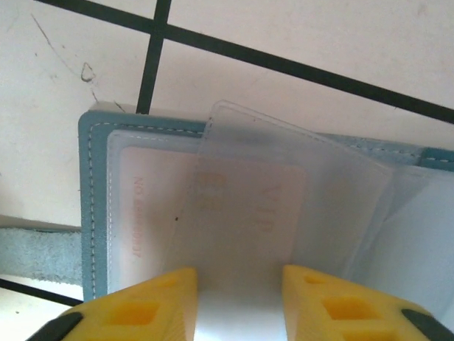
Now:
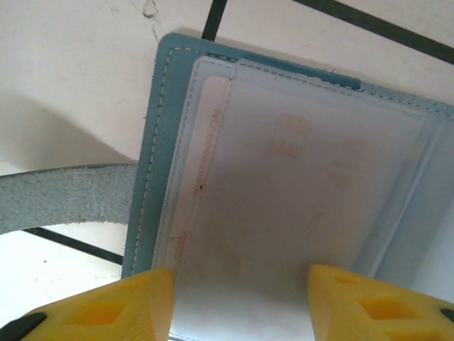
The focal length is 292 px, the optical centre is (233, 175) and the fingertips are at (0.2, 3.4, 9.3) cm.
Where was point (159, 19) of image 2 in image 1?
[97, 82]
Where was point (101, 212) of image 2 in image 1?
[58, 273]
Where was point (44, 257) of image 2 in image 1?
[15, 307]
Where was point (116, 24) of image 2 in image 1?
[57, 90]
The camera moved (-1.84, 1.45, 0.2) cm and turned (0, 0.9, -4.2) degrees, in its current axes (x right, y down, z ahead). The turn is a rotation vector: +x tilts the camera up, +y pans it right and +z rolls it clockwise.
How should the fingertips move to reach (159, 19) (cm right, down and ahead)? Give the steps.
Same point in image 1: (97, 82)
Lens distortion: small
With the camera's turn undone = (97, 82) rotated by (0, -0.9, 4.2) degrees = (99, 71)
Parallax in x = 99 - 159 = -60 px
Pixels from centre = 99 - 233 = -134 px
Depth = (focal length * move right - pixels from centre * move ahead) / parallax = (292 * (-1.84) - (-134) * 0.2) / (-60) = (-537.28 - (-26.8)) / (-60) = -510.48 / (-60) = 8.5 cm
Right of the camera = (x - centre x) * depth / focal length = (159 - 233) * 8.5 / 292 = -2.2 cm
Down from the camera = (y - centre y) * depth / focal length = (19 - 175) * 8.5 / 292 = -4.5 cm
Offset = (right, down, depth) - fingertips = (-2.2, -4.5, 8.5) - (0.2, 3.4, 9.3) = (-2.4, -7.9, -0.8) cm
Is that point where the fingertips would close? no
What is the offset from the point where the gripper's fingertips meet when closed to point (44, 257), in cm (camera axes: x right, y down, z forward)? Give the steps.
Same point in image 1: (15, 307)
Lens distortion: small
With the camera's turn undone = (15, 307) rotated by (0, -0.9, 4.2) degrees = (-1, 292)
Parallax in x = -1 - 44 = -45 px
Pixels from centre = -1 - 233 = -234 px
Depth = (focal length * move right - pixels from centre * move ahead) / parallax = (292 * (-1.84) - (-234) * 0.2) / (-45) = (-537.28 - (-46.8)) / (-45) = -490.48 / (-45) = 10.9 cm
Right of the camera = (x - centre x) * depth / focal length = (44 - 233) * 10.9 / 292 = -7.1 cm
Down from the camera = (y - centre y) * depth / focal length = (257 - 175) * 10.9 / 292 = 3.1 cm
Offset = (right, down, depth) - fingertips = (-7.1, 3.1, 10.9) - (0.2, 3.4, 9.3) = (-7.3, -0.3, 1.6) cm
Is that point where the fingertips would close? no
